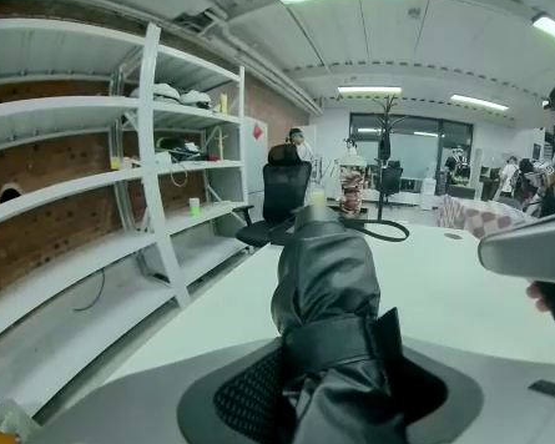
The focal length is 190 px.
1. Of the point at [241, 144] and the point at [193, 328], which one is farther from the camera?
point at [241, 144]
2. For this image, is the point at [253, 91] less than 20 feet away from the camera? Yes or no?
yes
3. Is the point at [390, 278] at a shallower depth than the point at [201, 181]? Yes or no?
yes
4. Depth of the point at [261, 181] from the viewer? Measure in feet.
7.8
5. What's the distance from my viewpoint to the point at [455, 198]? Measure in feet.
3.4
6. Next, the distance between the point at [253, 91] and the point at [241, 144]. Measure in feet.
5.9
